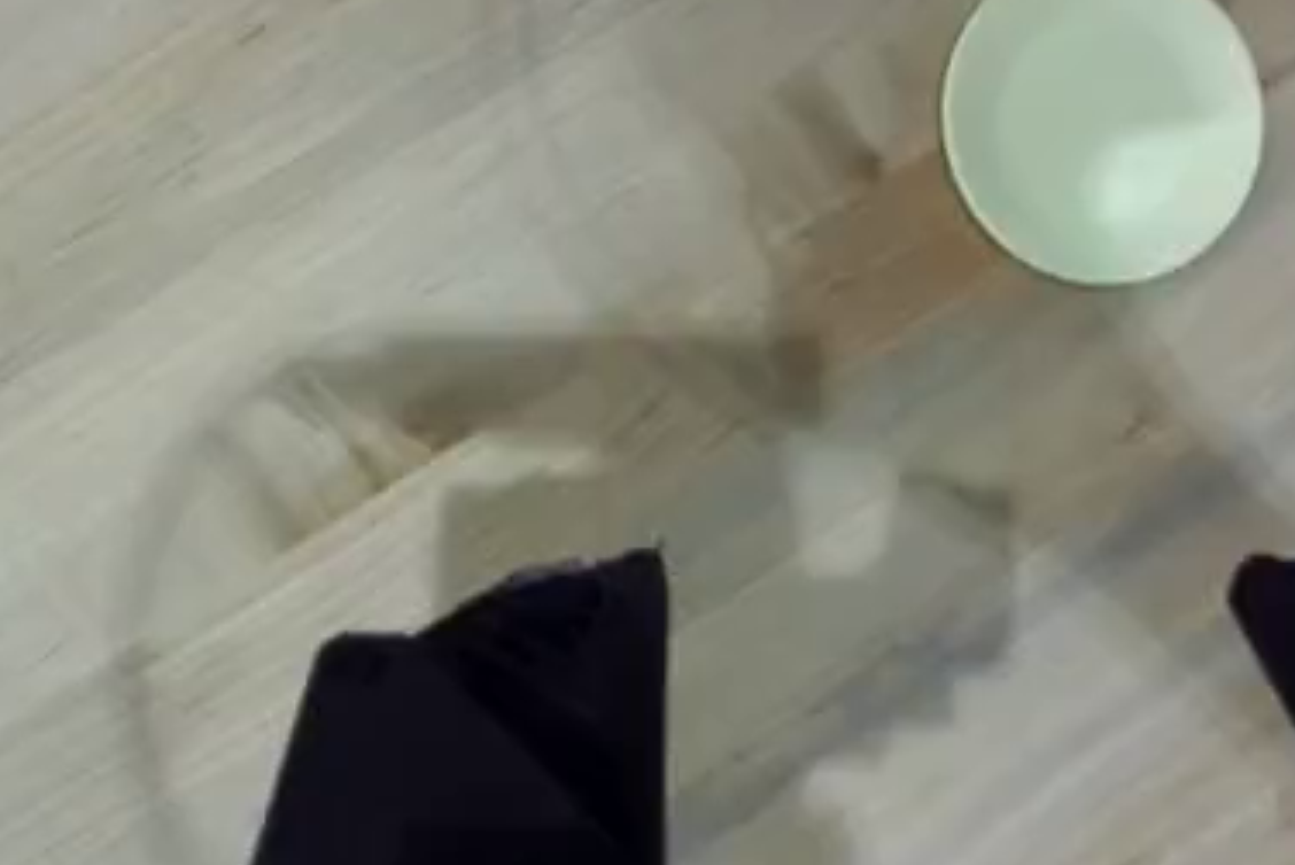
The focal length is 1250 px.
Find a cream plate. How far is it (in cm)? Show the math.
Position in the image: (1103, 115)
Edges: (938, 117), (1262, 117)
Apparent size = 1262 - 938 = 324 px
Actual size ~ 11.5 cm
Depth = focal length * actual size / apparent size = 1250 * 11.5 / 324 = 44.4 cm
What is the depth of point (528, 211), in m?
0.415
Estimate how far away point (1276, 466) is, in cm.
44.7
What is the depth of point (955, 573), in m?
0.433
